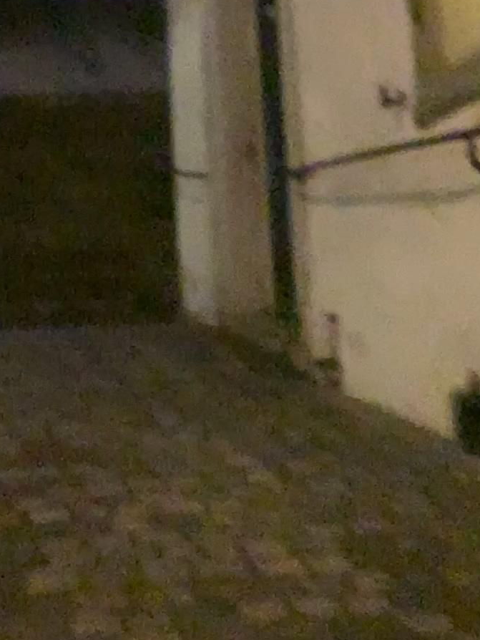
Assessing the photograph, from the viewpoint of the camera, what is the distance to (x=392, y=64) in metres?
3.67

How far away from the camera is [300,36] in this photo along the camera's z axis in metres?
4.36

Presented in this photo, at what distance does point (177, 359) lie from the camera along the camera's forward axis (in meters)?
4.90

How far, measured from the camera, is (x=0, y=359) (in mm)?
4946

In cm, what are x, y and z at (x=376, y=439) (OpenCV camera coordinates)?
(39, 34, 342)

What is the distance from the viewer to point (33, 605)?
6.64ft

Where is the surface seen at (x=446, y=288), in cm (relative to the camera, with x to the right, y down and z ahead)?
(57, -9, 327)

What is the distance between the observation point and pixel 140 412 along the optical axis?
379cm

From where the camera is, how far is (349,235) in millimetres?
4102

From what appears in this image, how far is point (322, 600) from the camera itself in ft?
6.69

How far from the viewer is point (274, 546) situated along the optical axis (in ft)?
7.66
